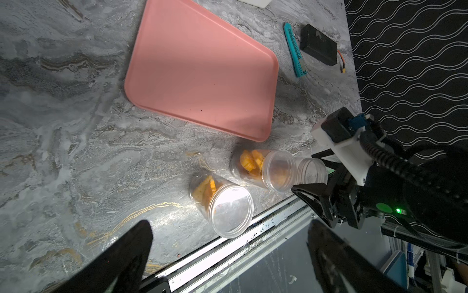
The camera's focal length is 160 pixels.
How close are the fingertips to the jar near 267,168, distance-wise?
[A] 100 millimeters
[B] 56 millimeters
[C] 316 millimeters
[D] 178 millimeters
[D] 178 millimeters
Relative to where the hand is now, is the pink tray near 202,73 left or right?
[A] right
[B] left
[B] left
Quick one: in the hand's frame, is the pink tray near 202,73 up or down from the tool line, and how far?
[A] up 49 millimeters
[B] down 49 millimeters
[A] up 49 millimeters
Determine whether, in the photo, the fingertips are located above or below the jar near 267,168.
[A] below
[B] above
[A] below
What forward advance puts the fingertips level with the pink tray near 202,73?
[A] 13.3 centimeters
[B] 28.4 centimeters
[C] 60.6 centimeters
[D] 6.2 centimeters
[B] 28.4 centimeters
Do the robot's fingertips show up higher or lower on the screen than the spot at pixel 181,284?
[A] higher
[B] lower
[A] higher
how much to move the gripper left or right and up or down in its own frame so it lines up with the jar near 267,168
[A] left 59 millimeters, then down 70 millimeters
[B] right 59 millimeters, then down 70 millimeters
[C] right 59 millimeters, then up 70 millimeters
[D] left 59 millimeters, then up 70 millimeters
[B] right 59 millimeters, then down 70 millimeters
